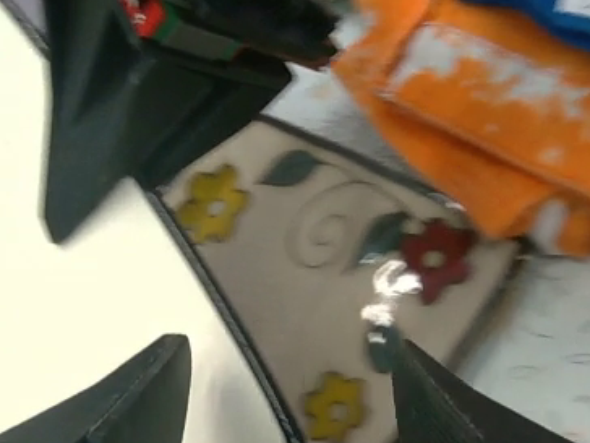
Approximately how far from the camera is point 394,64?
30.4 centimetres

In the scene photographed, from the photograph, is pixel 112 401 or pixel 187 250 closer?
pixel 112 401

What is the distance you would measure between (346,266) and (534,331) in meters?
0.094

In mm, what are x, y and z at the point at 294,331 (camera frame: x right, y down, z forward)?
(0, 54, 310)

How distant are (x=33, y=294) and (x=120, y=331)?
1.60 inches

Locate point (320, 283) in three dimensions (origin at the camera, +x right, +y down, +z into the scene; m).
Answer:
(0.012, 0.031, 0.316)

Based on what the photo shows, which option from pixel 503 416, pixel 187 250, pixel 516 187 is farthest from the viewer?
pixel 516 187

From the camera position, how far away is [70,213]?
190 millimetres

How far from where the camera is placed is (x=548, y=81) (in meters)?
0.254

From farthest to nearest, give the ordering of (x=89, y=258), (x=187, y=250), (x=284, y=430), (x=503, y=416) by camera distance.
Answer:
1. (x=89, y=258)
2. (x=187, y=250)
3. (x=284, y=430)
4. (x=503, y=416)

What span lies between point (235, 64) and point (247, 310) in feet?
0.600

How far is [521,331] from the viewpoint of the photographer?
26.6 centimetres

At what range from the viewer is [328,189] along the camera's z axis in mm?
335

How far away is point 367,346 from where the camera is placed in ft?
0.944

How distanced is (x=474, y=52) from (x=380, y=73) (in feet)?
0.159

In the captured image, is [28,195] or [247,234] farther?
[247,234]

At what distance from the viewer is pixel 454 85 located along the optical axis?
0.278 meters

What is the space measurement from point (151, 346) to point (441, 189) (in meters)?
0.178

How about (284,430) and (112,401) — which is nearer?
(112,401)

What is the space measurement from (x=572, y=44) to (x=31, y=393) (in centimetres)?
22.8

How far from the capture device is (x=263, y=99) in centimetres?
19.0

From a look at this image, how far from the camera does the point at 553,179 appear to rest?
0.239 metres

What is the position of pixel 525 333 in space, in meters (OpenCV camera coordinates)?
(0.097, 0.047, 0.265)
